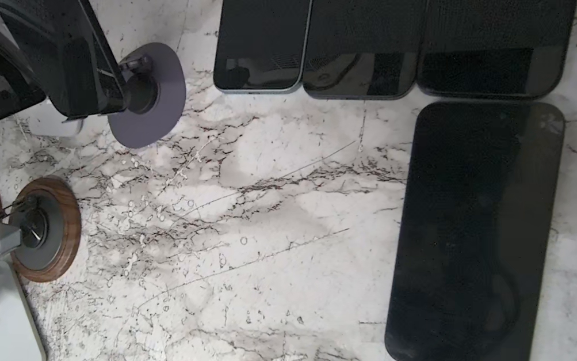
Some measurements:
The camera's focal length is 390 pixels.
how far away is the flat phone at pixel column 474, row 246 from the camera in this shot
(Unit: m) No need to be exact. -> 0.24 m.
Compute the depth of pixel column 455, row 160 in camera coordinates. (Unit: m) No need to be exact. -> 0.24 m.
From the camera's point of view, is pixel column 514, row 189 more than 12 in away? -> Nope.
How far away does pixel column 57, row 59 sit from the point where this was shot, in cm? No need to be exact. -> 24 cm.
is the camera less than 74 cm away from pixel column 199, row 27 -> Yep.
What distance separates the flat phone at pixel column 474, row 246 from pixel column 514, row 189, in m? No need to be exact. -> 0.04 m.
